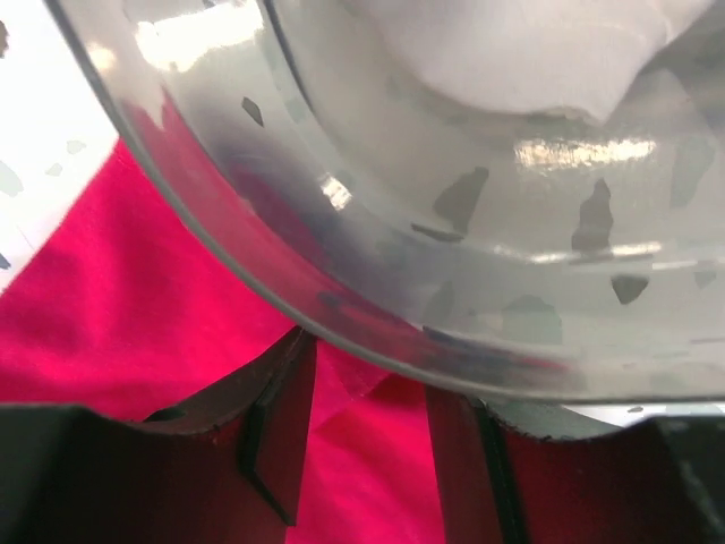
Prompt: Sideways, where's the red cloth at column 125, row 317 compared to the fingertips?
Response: 0.099 metres left.

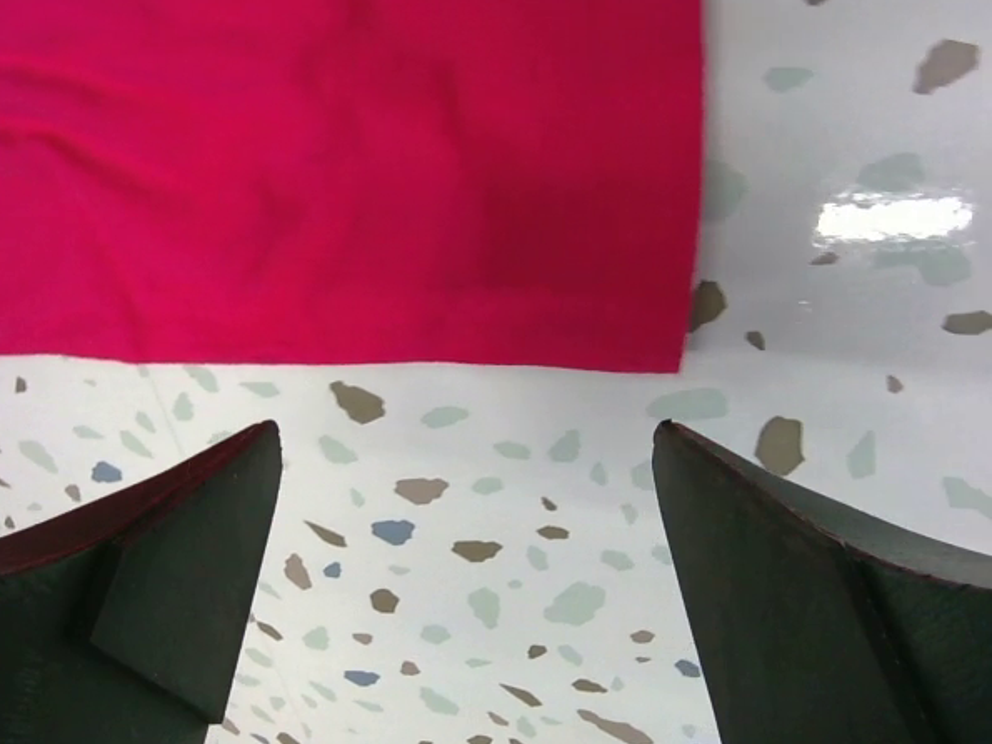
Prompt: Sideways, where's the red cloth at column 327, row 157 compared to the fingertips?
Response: 0.038 metres left.

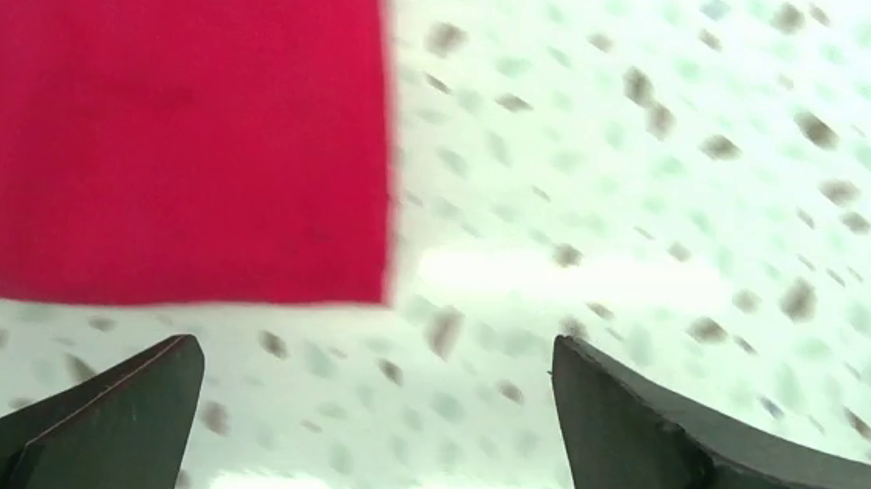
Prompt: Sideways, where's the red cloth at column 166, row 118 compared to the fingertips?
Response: 0.118 metres left.

